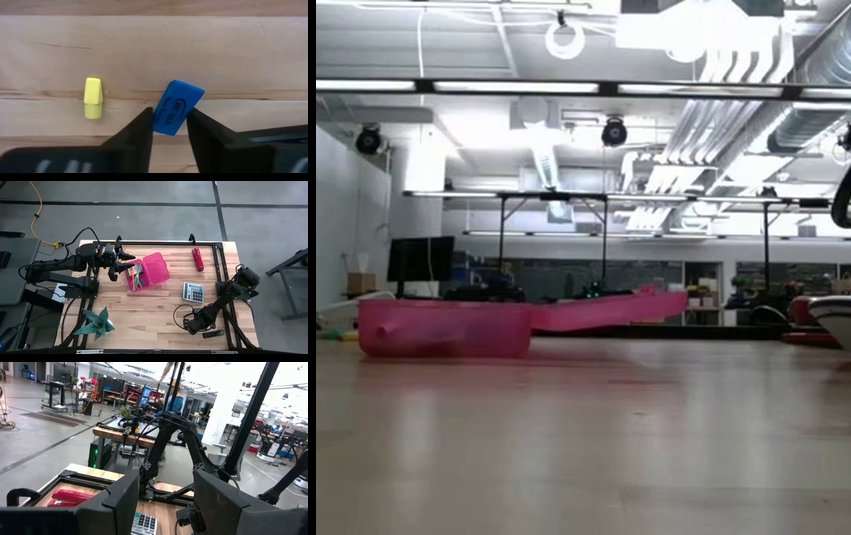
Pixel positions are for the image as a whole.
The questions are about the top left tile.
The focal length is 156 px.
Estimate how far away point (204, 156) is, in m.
0.07
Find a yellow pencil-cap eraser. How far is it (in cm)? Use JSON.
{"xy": [93, 98], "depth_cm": 9.7}
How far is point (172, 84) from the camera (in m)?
0.09
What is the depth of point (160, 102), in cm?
9.4
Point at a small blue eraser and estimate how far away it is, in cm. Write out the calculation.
Position in the image: (175, 107)
Edge pixels: (160, 98), (186, 115)
Size in pixels = √((186 − 160)² + (115 − 98)²) = 31 px
True size ≈ 2.0 cm
Distance from the camera = focal length × true size ÷ size in pixels = 156 × 2.0 ÷ 31 = 10.1 cm
